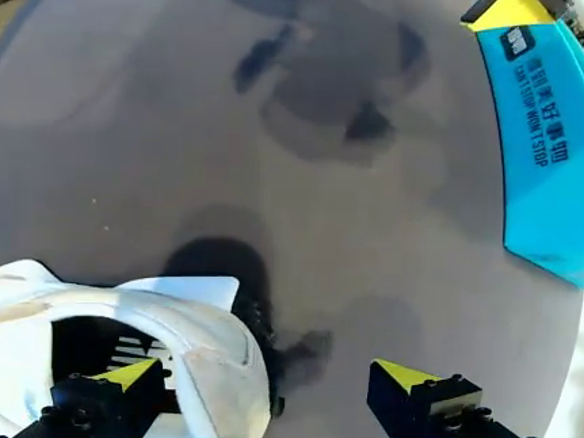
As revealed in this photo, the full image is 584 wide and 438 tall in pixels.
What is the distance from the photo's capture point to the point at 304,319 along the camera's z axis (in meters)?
0.183

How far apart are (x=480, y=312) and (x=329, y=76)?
0.823 feet

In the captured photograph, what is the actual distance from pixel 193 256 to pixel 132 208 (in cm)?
5.5

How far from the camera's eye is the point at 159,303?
96 mm

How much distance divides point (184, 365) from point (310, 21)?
28.8 centimetres

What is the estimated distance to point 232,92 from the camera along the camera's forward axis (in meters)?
0.198

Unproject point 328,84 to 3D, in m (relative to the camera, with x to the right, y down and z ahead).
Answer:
(0.031, -0.111, 0.217)

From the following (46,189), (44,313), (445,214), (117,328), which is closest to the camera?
(44,313)

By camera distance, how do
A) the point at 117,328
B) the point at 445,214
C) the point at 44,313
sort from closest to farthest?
the point at 44,313, the point at 117,328, the point at 445,214

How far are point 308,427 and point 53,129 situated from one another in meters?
0.311

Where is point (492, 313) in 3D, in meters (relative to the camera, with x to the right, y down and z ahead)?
(0.204, 0.085, 0.223)

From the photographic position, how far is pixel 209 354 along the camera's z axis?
0.261 ft

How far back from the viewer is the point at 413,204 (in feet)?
0.708

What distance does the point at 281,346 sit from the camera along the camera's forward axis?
17.7 centimetres

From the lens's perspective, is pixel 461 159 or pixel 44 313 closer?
pixel 44 313

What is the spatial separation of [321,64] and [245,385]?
0.237 m

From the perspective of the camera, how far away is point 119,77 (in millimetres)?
181

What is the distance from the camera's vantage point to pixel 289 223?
19.1 centimetres

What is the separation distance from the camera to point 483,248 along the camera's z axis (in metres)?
0.229

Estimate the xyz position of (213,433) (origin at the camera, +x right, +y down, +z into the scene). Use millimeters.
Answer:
(-20, 55, 57)

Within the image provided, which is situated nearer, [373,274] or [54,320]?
[54,320]

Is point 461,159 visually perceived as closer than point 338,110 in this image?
No

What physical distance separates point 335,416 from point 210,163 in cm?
20.7
